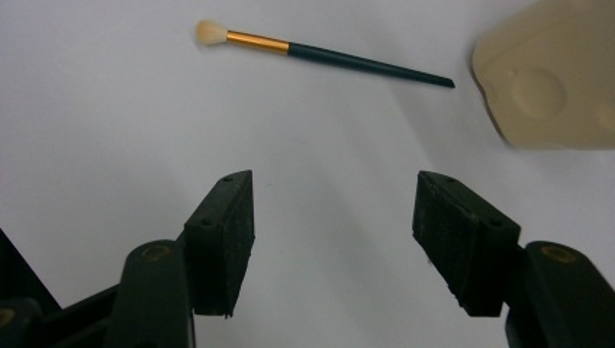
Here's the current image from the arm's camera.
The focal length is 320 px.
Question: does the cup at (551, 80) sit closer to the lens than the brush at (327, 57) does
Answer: yes

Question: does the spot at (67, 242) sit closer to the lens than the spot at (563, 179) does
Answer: yes

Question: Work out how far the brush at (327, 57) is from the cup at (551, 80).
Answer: about 4.5 inches

